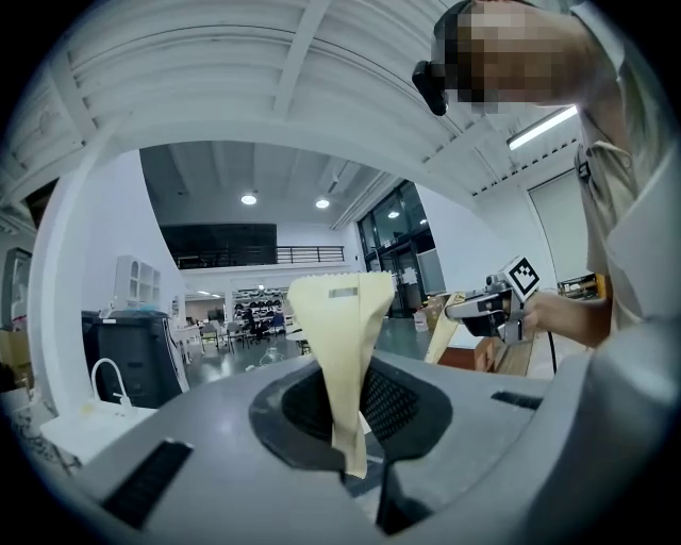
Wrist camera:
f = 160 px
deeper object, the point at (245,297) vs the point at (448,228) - the point at (245,297)
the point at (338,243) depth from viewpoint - 8.12 metres
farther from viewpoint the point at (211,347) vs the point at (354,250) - the point at (354,250)
